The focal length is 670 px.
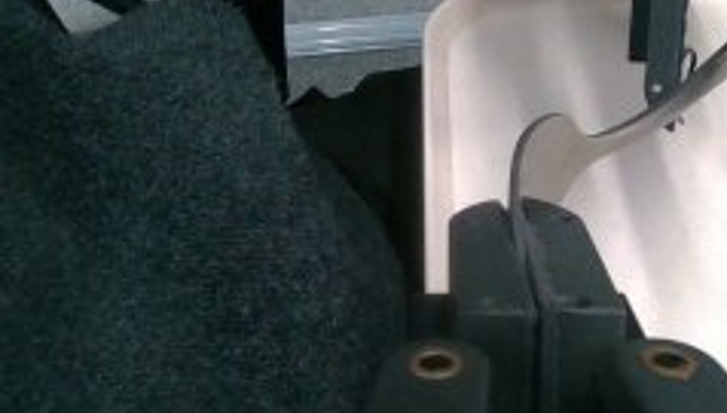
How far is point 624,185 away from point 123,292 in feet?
0.56

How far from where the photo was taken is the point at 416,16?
1498 mm

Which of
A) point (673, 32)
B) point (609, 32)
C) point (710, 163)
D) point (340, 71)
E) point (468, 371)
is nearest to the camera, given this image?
point (468, 371)

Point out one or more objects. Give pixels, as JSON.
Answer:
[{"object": "silvery utensil", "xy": [636, 126]}]

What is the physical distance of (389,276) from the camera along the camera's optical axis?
0.749 feet

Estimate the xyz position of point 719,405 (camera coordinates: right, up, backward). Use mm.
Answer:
(35, -20, -61)

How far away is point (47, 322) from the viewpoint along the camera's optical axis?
21.2 centimetres

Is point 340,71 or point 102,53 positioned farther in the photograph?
point 340,71

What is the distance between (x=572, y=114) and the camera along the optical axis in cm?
25.3

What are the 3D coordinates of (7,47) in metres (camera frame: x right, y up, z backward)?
(-0.115, 0.052, -0.233)

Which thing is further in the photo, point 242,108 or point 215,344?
point 242,108

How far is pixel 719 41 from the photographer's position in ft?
0.86

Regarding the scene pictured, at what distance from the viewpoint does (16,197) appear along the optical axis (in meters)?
0.22

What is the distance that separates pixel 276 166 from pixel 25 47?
9.1 cm

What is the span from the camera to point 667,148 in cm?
23.4

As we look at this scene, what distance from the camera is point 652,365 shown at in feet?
0.22

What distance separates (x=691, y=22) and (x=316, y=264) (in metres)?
0.19

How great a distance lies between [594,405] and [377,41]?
1474 millimetres
